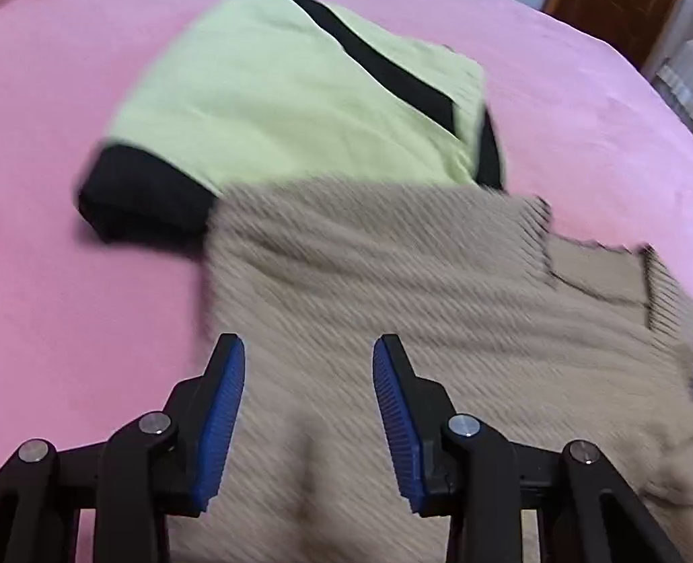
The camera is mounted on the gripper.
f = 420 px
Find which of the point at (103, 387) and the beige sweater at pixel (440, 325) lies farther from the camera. The beige sweater at pixel (440, 325)
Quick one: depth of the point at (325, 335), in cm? 18.8 cm
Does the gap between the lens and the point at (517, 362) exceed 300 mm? No
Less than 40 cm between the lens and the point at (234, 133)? Yes
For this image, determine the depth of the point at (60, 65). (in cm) 29.6 cm
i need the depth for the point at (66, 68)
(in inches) 11.6 in
